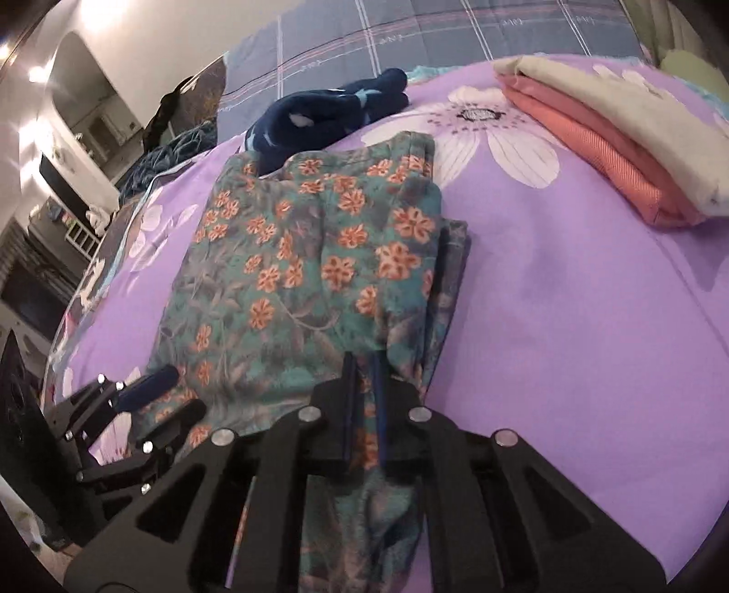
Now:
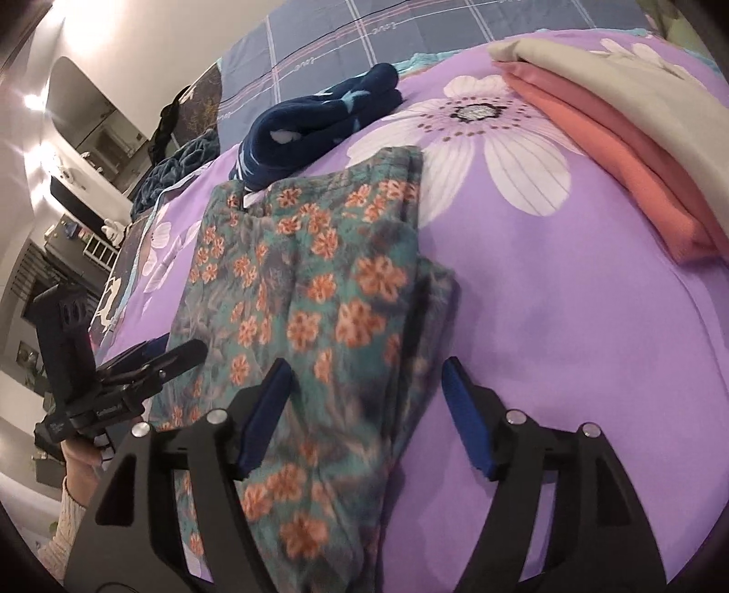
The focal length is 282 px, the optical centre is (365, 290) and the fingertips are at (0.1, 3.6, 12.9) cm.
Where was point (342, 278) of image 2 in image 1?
[374, 227]
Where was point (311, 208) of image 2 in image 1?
[332, 177]
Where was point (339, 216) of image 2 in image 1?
[365, 179]
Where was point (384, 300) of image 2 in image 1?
[418, 242]
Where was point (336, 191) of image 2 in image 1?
[356, 164]
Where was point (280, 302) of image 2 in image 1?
[311, 248]
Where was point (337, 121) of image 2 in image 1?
[350, 113]
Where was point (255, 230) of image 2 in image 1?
[274, 192]
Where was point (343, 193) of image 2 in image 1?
[363, 166]
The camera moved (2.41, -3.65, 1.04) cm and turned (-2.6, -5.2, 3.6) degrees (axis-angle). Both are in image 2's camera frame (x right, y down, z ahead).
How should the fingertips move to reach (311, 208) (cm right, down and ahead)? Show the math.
Same point in image 1: (332, 177)
Lens distortion: too large to triangulate
Depth by eye ≈ 18.4 cm
Right of the camera ≈ -3.6 cm
Down from the camera ≈ -5.5 cm
From the fingertips = (right, down, depth) - fingertips = (-3.6, -5.5, 18.4) - (0.1, 3.6, 12.9) = (-3.7, -9.1, 5.5) cm
Would closing now pinch that exact spot? no
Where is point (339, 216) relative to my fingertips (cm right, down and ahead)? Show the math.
Same point in image 1: (365, 179)
Lens distortion: too large to triangulate
Depth by eye ≈ 16.0 cm
Right of the camera = (x - centre x) · depth / focal length = (339 - 365) · 16.0 / 282 = -1.5 cm
Down from the camera = (y - centre y) · depth / focal length = (216 - 290) · 16.0 / 282 = -4.2 cm
From the fingertips = (right, down, depth) - fingertips = (-1.5, -4.2, 16.0) - (0.1, 3.6, 12.9) = (-1.6, -7.8, 3.1) cm
Would closing now pinch that exact spot? no
